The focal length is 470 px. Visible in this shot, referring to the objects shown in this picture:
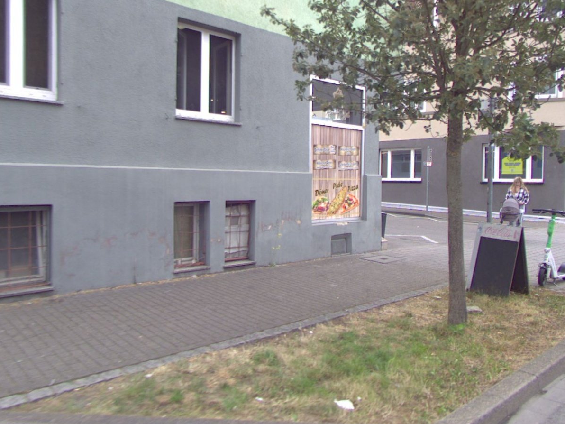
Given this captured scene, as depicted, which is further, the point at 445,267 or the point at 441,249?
the point at 441,249

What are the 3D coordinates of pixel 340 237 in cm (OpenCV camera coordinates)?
(115, 49, 969)

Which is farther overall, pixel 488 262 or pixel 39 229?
pixel 488 262

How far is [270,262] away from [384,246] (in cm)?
352

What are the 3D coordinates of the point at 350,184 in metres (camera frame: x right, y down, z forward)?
(1.40, -0.55, 9.93)

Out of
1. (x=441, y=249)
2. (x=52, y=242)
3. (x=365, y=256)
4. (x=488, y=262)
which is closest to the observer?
(x=52, y=242)

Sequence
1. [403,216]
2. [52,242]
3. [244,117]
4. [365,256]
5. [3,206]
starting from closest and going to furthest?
[3,206] < [52,242] < [244,117] < [365,256] < [403,216]

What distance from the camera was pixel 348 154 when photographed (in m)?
9.86

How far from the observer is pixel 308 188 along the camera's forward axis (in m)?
8.80

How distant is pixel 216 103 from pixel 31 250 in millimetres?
3935

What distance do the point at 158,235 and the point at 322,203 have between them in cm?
377

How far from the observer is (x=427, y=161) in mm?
22027

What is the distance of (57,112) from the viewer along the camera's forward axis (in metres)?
5.61

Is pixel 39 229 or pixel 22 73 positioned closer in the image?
pixel 22 73

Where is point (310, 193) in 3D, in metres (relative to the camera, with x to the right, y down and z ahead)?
(0.52, -0.33, 8.85)

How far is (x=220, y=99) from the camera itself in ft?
26.6

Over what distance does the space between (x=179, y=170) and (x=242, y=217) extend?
60.5 inches

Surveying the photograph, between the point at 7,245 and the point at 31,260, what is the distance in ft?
1.12

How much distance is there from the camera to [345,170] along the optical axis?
32.2 ft

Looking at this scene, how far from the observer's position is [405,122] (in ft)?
16.6

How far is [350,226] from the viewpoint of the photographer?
32.1ft

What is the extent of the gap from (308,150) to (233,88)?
1.92m

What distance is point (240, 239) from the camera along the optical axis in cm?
792
